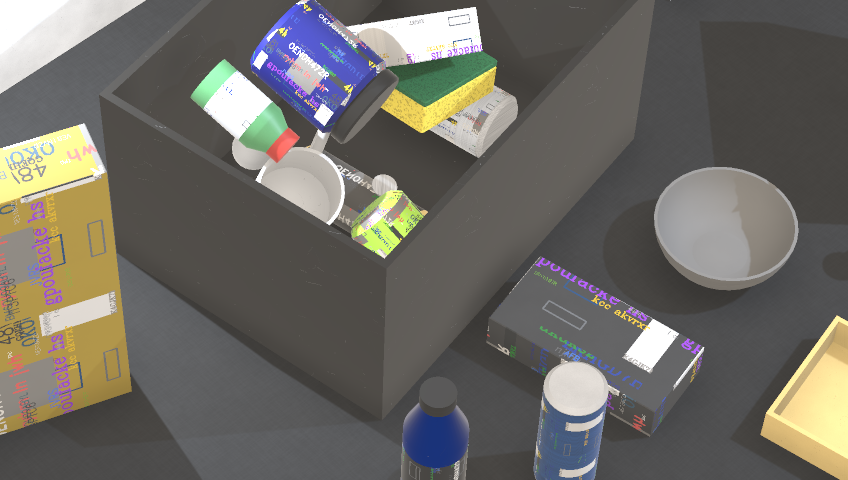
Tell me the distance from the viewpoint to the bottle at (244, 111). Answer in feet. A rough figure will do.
around 7 feet
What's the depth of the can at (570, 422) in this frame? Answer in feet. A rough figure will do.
around 7 feet
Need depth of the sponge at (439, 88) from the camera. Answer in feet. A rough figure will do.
around 7 feet
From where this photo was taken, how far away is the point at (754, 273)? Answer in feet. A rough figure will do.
around 7 feet
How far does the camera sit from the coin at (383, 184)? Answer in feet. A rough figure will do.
around 7 feet
